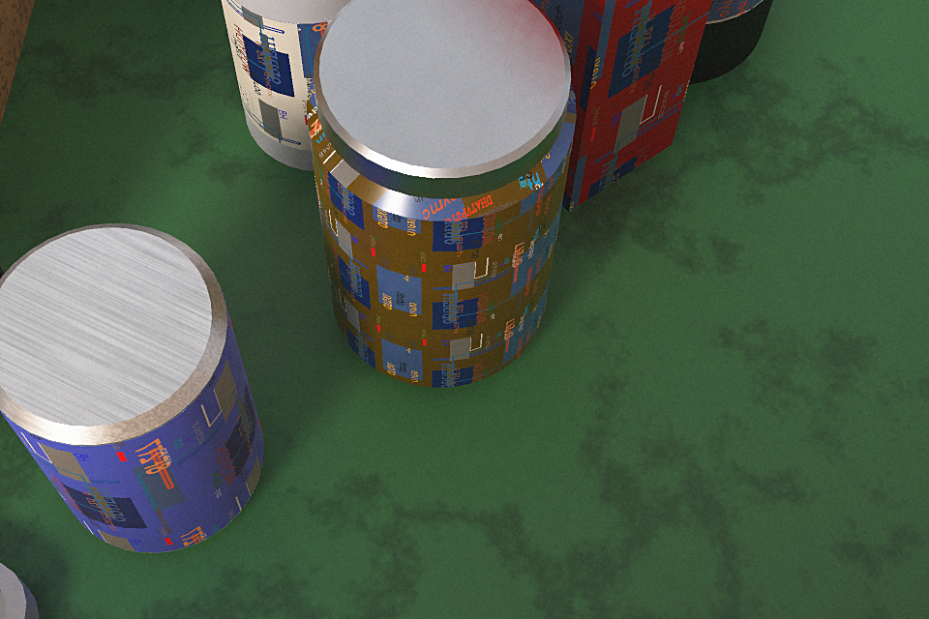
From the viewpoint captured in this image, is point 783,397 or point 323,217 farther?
point 783,397

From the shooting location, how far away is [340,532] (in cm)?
48.1

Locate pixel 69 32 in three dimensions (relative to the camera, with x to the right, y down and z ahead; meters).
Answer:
(-0.172, -0.121, 0.583)

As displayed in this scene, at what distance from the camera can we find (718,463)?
1.629 ft

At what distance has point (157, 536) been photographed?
0.456 m

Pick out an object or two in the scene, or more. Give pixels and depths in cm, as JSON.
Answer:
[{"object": "jar", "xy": [440, 179], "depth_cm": 38.2}]

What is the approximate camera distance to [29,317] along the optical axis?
15.56 inches

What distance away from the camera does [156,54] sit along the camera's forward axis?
0.578 m

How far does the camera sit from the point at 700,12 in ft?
1.584

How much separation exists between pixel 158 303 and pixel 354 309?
91mm

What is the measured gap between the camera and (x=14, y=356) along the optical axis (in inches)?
15.32

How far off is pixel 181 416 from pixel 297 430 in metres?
0.113

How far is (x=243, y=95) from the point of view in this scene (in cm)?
53.5

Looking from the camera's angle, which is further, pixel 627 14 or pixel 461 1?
pixel 627 14

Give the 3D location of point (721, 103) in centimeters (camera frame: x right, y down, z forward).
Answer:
(11.0, -8.8, 57.3)

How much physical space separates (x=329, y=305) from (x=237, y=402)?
103 millimetres

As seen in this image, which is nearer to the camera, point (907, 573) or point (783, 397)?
point (907, 573)

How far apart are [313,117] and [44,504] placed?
0.182 metres
